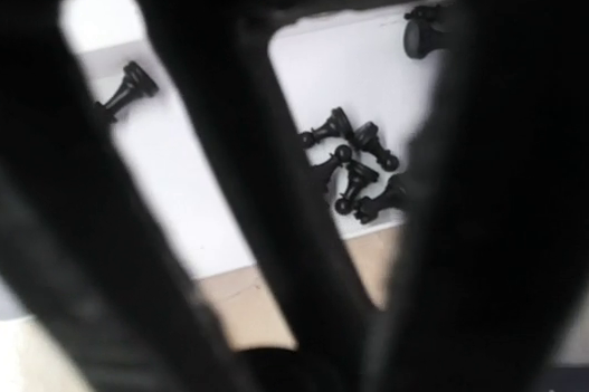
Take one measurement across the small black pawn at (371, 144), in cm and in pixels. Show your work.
Actual size ≈ 2.5 cm
Opposite edges: (360, 127), (389, 171)
Size in the image = √((389 − 360)² + (171 − 127)²) = 53 px
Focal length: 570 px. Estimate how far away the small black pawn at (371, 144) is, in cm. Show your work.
Distance = focal length × actual size ÷ size in the image = 570 × 2.5 ÷ 53 = 26.9 cm
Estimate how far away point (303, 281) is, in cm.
7.7
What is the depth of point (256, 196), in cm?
7.9
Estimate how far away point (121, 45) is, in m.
0.259
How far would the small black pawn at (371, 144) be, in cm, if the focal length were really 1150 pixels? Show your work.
Distance = focal length × actual size ÷ size in the image = 1150 × 2.5 ÷ 53 = 54.2 cm
